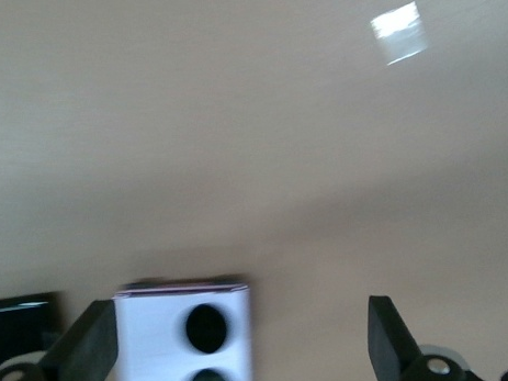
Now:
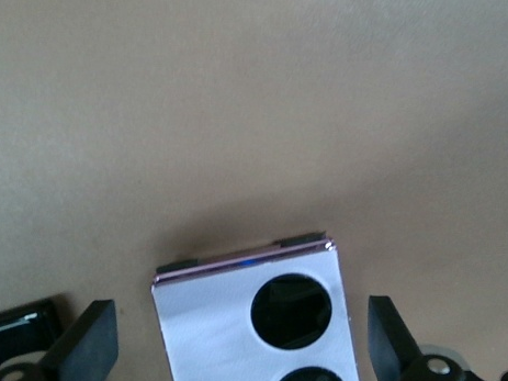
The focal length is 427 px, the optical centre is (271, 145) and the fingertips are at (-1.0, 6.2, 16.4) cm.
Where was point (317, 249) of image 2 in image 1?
[231, 290]
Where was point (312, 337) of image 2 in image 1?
[218, 348]
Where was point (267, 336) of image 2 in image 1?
[189, 343]
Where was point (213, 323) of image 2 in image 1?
[155, 329]
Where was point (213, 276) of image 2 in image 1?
[161, 297]
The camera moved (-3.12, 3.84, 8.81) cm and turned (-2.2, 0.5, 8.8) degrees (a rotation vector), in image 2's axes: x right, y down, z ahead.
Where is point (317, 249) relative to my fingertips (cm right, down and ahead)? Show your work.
Match in image 1: (231, 290)
Lens distortion: small
Without the rotation = (231, 290) rotated by (2.2, -0.5, -8.8) degrees = (249, 277)
Parallax in x = 249 - 317 = -68 px
Pixels from centre = 249 - 271 = -22 px
Depth = (focal length * move right - pixels from centre * move ahead) / parallax = (427 * (-3.12) - (-22) * 8.81) / (-68) = (-1332.24 - (-193.82)) / (-68) = -1138.42 / (-68) = 16.7 cm
Right of the camera = (x - centre x) * depth / focal length = (317 - 271) * 16.7 / 427 = 1.8 cm
Down from the camera = (y - centre y) * depth / focal length = (249 - 145) * 16.7 / 427 = 4.1 cm
From the fingertips = (right, down, depth) - fingertips = (1.8, 4.1, 16.7) - (-1.0, 6.2, 16.4) = (2.8, -2.1, 0.3) cm
Between the fingers? no
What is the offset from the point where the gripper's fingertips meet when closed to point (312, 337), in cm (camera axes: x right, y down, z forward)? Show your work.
Match in image 1: (218, 348)
Lens distortion: small
Without the rotation = (218, 348) rotated by (2.2, -0.5, -8.8) degrees = (245, 334)
Parallax in x = 245 - 312 = -67 px
Pixels from centre = 245 - 271 = -26 px
Depth = (focal length * move right - pixels from centre * move ahead) / parallax = (427 * (-3.12) - (-26) * 8.81) / (-67) = (-1332.24 - (-229.06)) / (-67) = -1103.18 / (-67) = 16.5 cm
Right of the camera = (x - centre x) * depth / focal length = (312 - 271) * 16.5 / 427 = 1.6 cm
Down from the camera = (y - centre y) * depth / focal length = (337 - 145) * 16.5 / 427 = 7.4 cm
From the fingertips = (right, down, depth) - fingertips = (1.6, 7.4, 16.5) - (-1.0, 6.2, 16.4) = (2.6, 1.2, 0.1) cm
Between the fingers? maybe
